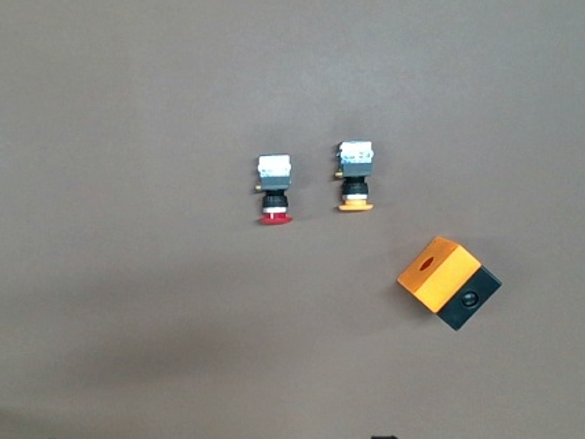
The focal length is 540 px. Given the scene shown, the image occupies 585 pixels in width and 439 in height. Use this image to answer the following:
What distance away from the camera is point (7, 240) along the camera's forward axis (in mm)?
616

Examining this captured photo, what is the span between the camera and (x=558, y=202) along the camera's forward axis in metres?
0.65

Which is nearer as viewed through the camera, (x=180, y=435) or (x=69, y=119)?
(x=69, y=119)

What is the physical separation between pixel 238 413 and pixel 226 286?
0.17m

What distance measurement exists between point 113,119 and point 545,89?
494 millimetres

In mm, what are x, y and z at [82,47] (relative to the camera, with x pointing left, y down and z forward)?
(239, -195, 599)

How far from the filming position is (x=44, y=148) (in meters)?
0.61

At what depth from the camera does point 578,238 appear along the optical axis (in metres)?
0.66

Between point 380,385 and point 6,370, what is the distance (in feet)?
1.54

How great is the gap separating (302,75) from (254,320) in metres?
0.29

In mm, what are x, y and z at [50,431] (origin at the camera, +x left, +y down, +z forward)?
(310, 272, 644)

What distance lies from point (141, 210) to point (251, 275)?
0.15 metres

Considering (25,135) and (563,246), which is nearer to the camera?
(25,135)

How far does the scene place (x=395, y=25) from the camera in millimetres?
619

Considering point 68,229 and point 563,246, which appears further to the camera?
point 563,246

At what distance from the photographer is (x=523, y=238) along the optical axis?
0.66m

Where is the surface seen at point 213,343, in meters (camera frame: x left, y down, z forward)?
(0.098, 0.153, 0.646)

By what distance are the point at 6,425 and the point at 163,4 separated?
1.812 ft

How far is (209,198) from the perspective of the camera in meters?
0.63

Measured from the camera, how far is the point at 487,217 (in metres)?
0.65

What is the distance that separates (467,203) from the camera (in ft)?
2.12
